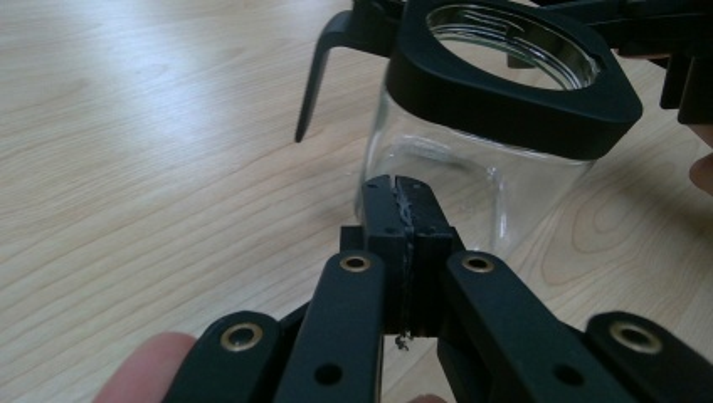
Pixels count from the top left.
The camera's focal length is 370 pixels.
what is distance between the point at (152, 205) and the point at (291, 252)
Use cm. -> My estimate is 6.2 centimetres.
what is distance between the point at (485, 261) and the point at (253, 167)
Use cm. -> My estimate is 12.8 centimetres.
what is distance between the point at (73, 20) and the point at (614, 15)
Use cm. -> My estimate is 30.2 centimetres.
